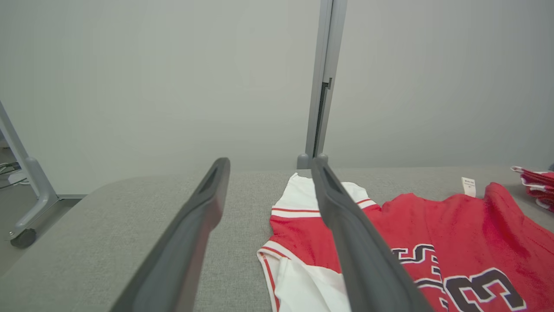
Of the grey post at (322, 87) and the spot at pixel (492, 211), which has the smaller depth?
the spot at pixel (492, 211)
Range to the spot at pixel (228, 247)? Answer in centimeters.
~27.6 cm
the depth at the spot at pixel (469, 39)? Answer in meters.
~0.605 m
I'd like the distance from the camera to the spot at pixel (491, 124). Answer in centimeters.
~73.7 cm
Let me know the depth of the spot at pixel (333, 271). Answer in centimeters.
~23.9 cm
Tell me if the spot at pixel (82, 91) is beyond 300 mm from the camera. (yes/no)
yes
